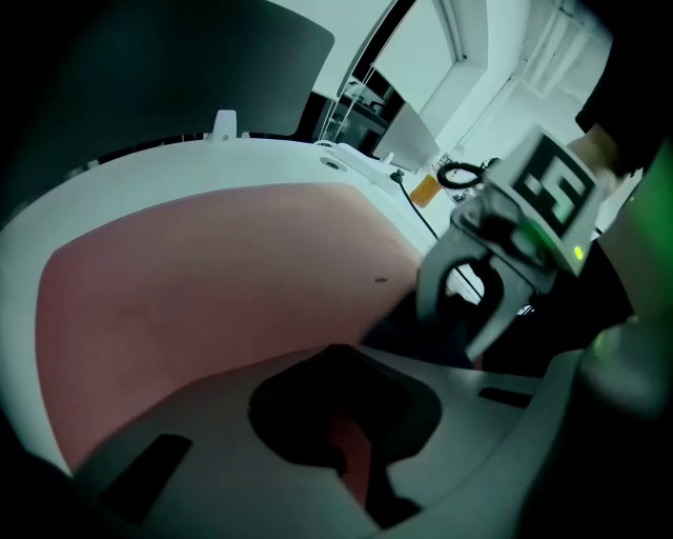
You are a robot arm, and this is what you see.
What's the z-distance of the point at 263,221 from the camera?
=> Roughly 13.8 centimetres
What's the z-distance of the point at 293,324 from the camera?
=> Roughly 10.0 centimetres
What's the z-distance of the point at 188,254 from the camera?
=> Roughly 9.1 centimetres
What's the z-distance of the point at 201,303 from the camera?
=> Roughly 8.0 centimetres
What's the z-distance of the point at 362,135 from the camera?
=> Roughly 59.6 centimetres
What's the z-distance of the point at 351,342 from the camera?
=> Roughly 10.8 centimetres
